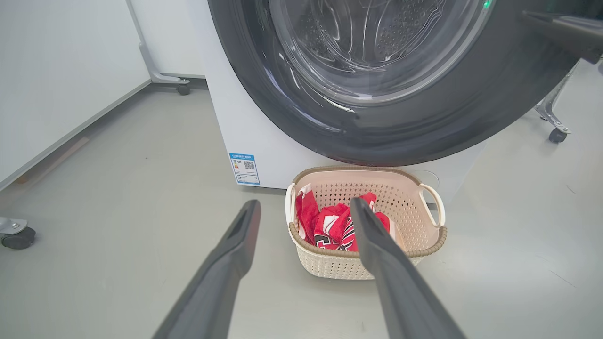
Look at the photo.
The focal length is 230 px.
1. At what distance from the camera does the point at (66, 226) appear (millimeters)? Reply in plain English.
Looks like 514 mm.
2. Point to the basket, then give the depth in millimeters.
(330, 265), 416 mm
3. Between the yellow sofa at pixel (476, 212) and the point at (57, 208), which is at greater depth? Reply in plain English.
This photo doesn't show any yellow sofa.
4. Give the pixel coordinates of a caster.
(557, 135)
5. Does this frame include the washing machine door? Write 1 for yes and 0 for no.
1
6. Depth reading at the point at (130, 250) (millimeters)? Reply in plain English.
I'd say 487 mm.
